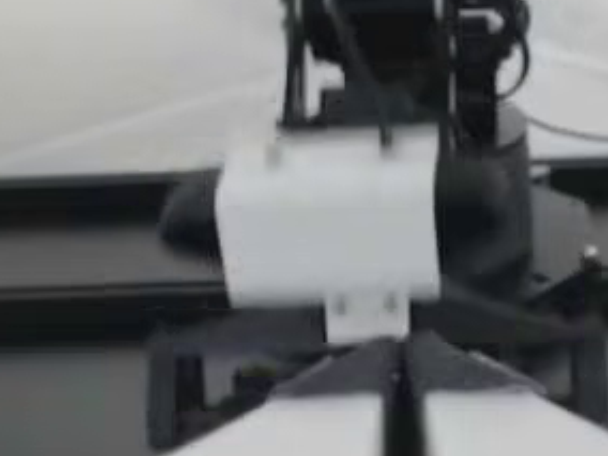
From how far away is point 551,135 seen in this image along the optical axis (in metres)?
0.998

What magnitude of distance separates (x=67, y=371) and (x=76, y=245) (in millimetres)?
164

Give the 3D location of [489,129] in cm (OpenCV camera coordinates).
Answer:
(10.1, -5.4, 74.3)

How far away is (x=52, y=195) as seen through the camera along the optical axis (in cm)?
95.5

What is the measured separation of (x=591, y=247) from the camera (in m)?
0.772

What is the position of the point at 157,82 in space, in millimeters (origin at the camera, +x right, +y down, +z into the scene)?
(-109, -108, 1041)

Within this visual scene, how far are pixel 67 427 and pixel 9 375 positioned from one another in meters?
0.069

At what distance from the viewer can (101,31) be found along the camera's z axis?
101.8cm

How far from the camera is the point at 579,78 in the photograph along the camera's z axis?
1027mm

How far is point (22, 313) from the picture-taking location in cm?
79.8

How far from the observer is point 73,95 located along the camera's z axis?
1.033 meters

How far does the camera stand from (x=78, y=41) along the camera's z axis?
101.7cm

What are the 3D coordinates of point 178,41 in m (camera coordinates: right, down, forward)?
(-0.092, -0.138, 1.032)

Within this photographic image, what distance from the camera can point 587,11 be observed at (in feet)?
3.311
